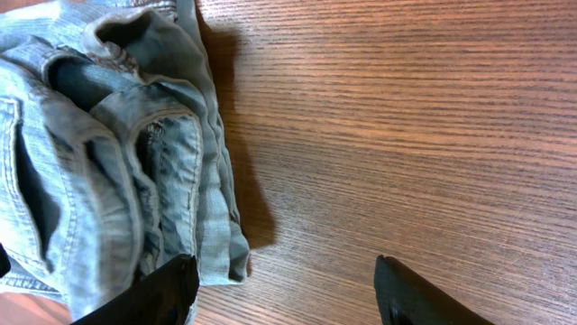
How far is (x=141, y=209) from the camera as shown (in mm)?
181

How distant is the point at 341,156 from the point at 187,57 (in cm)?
10.2

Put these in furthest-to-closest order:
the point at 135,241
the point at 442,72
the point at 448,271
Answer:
the point at 135,241, the point at 448,271, the point at 442,72

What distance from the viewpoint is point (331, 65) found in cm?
15.0

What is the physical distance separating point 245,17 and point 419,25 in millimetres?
90

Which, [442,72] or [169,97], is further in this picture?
[169,97]

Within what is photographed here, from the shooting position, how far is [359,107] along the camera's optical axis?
0.150 m

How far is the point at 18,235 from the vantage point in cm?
20.6

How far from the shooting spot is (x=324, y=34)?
147 millimetres

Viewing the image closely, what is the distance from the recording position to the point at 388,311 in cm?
8.6

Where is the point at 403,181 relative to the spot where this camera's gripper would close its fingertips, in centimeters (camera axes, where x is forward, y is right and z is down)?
(5.6, 6.1, -2.4)

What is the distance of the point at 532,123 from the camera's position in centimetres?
12.3

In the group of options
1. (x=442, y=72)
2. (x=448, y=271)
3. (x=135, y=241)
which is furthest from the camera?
(x=135, y=241)

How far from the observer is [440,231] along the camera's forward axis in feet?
0.490

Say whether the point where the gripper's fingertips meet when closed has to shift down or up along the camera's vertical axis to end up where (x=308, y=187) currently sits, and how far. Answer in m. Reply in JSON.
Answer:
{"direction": "up", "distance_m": 0.020}

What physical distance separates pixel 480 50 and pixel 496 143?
0.042 meters

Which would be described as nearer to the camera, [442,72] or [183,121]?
[442,72]

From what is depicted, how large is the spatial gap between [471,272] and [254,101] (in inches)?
5.81

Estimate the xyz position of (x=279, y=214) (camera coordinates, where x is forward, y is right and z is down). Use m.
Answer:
(0.186, -0.004, 0.034)

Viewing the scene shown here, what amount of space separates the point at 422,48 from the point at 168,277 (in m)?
0.135

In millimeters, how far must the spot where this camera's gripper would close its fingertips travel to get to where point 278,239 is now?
98

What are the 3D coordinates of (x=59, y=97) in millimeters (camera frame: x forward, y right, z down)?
(159, -125, -35)

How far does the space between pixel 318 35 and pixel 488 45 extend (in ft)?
0.246

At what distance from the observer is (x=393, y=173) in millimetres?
151

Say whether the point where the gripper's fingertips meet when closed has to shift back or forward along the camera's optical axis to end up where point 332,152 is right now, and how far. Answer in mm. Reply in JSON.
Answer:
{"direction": "forward", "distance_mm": 67}

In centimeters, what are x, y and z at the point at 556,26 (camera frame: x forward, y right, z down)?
(11.3, 10.5, -5.2)
